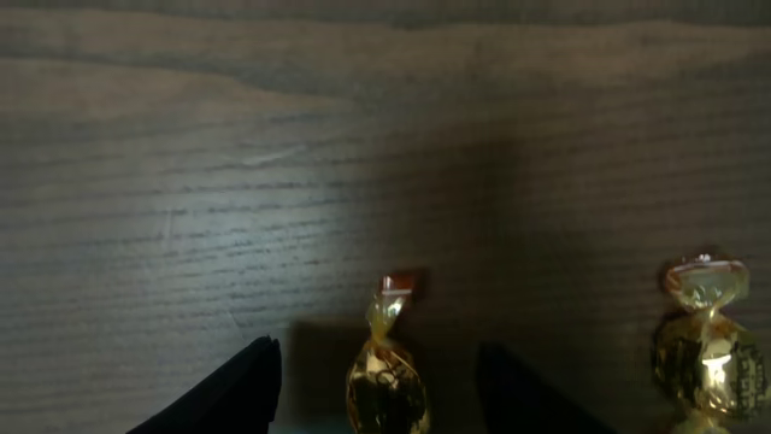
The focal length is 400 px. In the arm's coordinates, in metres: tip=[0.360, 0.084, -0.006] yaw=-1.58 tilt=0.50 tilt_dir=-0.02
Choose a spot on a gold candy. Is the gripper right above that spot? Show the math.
Gold candy: pixel (386, 385)
Spot straight below the gripper: (384, 340)
Offset right in the image ~ 0.001 m
Offset up in the image ~ -0.010 m
Image right, in the arm's axes = (cos(yaw), sin(yaw)) = (cos(-1.58), sin(-1.58)) = (-0.009, -1.000)
Image up, in the arm's axes = (-sin(yaw), cos(yaw)) = (1.000, -0.009)
Move = offset right * image right + offset up * image up = 0.001 * (-0.009, -1.000) + (-0.010) * (1.000, -0.009) = (-0.010, -0.001) m
New position = tip + move = (0.360, 0.084) + (-0.010, -0.001) = (0.350, 0.083) m
Distance to move = sqrt((-0.010)**2 + (-0.001)**2) = 0.010 m
Lined up (within 0.02 m)? 0.010 < 0.02, so yes
